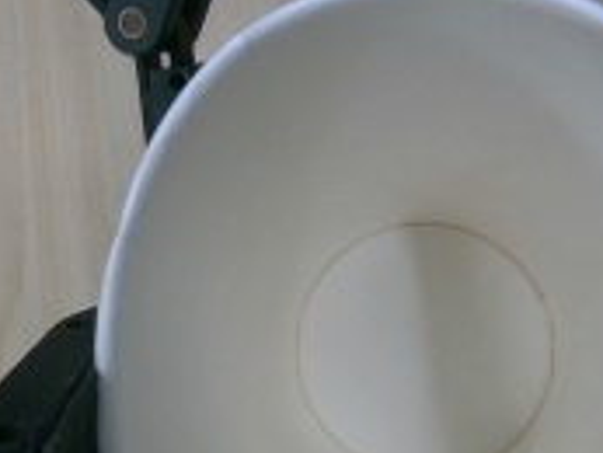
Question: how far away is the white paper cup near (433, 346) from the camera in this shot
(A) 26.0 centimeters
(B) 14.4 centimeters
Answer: B

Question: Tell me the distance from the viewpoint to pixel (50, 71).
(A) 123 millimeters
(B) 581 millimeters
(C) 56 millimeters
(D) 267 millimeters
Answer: D

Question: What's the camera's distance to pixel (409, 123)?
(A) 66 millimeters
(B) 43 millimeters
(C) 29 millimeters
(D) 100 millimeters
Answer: D

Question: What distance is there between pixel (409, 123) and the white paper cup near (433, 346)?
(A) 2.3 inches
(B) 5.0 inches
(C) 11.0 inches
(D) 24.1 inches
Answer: A

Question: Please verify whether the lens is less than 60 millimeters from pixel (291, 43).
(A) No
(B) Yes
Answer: A

